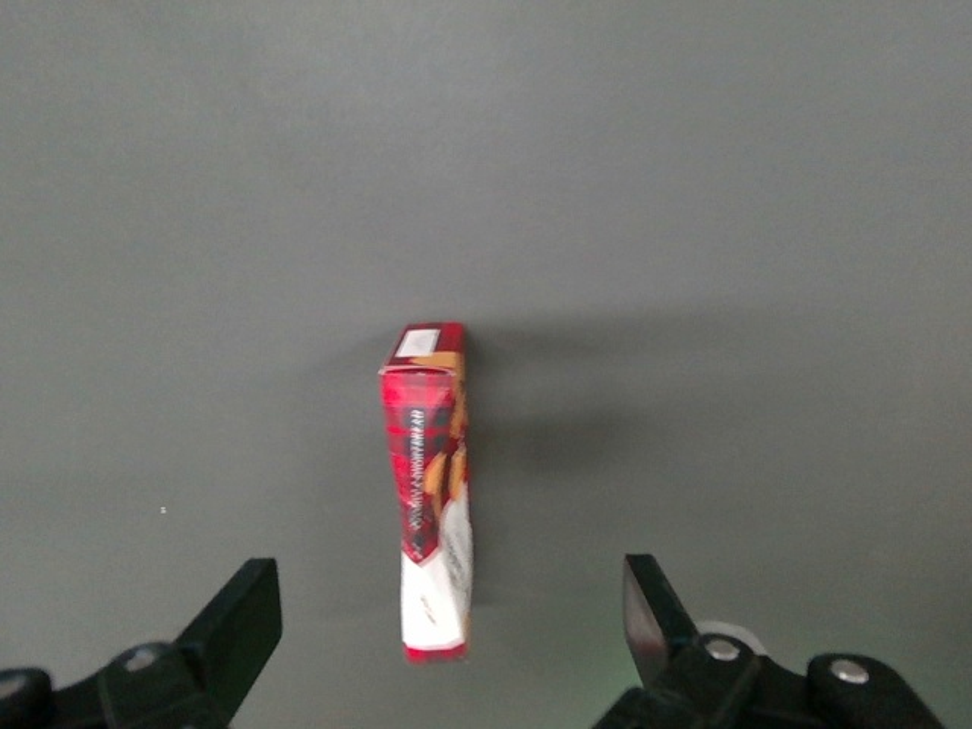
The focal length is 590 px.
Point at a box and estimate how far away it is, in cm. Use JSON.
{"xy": [430, 486], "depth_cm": 35.0}
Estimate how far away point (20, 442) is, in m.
0.45
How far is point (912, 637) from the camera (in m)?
0.54
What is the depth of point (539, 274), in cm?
41.8
